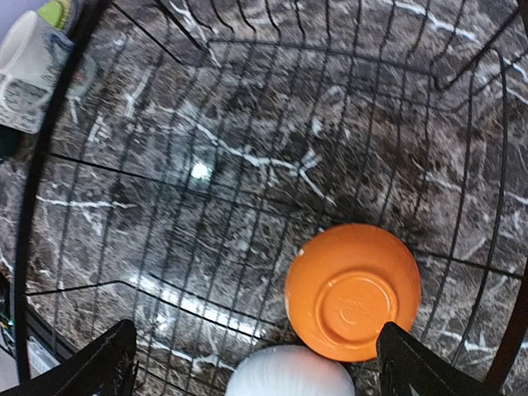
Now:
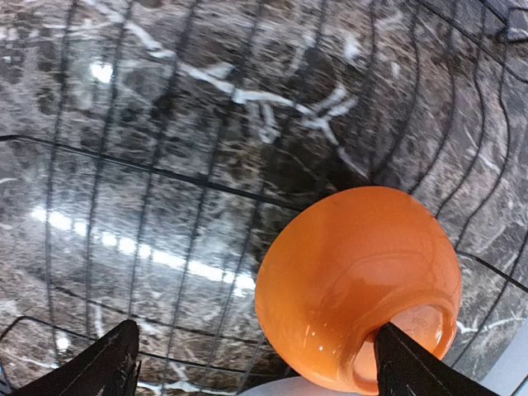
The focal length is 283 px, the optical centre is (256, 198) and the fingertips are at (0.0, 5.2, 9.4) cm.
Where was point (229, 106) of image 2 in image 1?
[250, 167]
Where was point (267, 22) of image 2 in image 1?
[268, 122]
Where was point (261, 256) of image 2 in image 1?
[269, 253]
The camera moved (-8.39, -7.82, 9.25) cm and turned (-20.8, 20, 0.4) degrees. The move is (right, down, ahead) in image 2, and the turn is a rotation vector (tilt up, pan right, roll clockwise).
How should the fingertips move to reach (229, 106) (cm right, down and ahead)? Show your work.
Match in image 1: (250, 167)
Lens distortion: small
With the camera's turn undone = (250, 167) rotated by (20.8, -20, -0.4) degrees = (137, 45)
Disparity in x = 137 - 229 = -92 px
Pixels from centre = 137 - 256 = -119 px
Depth = (focal length * move right - pixels from centre * move ahead) / disparity = (283 * (-8.39) - (-119) * 9.25) / (-92) = (-2374.37 - (-1100.75)) / (-92) = -1273.62 / (-92) = 13.8 cm
Right of the camera = (x - centre x) * depth / focal length = (229 - 256) * 13.8 / 283 = -1.3 cm
Down from the camera = (y - centre y) * depth / focal length = (106 - 198) * 13.8 / 283 = -4.5 cm
From the fingertips = (right, down, depth) - fingertips = (-1.3, -4.5, 13.8) - (0.0, 5.2, 9.4) = (-1.3, -9.7, 4.4) cm
Would closing now pinch that exact spot? no
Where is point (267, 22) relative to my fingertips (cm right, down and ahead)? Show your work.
Match in image 1: (268, 122)
Lens distortion: significant, but it mostly cancels in the depth
With the camera's turn undone = (268, 122) rotated by (20.8, -20, -0.4) degrees = (156, -16)
Disparity in x = 156 - 267 = -111 px
Pixels from centre = 156 - 256 = -100 px
Depth = (focal length * move right - pixels from centre * move ahead) / disparity = (283 * (-8.39) - (-100) * 9.25) / (-111) = (-2374.37 - (-925)) / (-111) = -1449.37 / (-111) = 13.1 cm
Right of the camera ≈ 0.6 cm
Down from the camera ≈ -9.4 cm
From the fingertips = (right, down, depth) - fingertips = (0.6, -9.4, 13.1) - (0.0, 5.2, 9.4) = (0.6, -14.6, 3.7) cm
Would closing now pinch that exact spot? no
